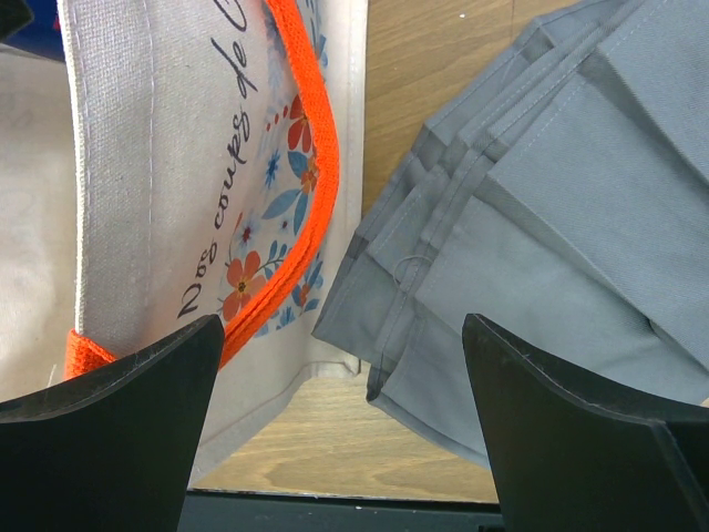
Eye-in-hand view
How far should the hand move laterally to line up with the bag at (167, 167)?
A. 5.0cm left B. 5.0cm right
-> A
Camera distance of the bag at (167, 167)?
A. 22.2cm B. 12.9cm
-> B
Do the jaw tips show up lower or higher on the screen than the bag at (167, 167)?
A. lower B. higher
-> A
